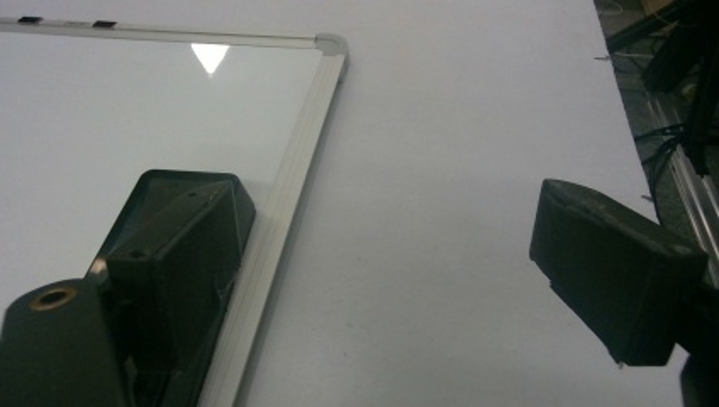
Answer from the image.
**Find the distance between the eraser at (163, 183) and the camera. A rough figure will do.**
18 cm.

**Which is the more distant of pixel (141, 116) and pixel (660, 389)?**
Pixel (141, 116).

**camera to pixel (289, 195) distance pls
A rough figure will do.**
20 cm.

**Determine the distance from pixel (289, 195) to the eraser at (163, 183). A rough figure will do.**
6 cm.

**Say whether pixel (450, 144) is located less than 30 cm from the camera that shot this.**
Yes.

**How far does pixel (351, 385) sit from pixel (629, 375)? A rough figure will do.**
12 cm.

**How much distance separates the camera from pixel (629, 375)? A rough figure will do.**
15 cm.

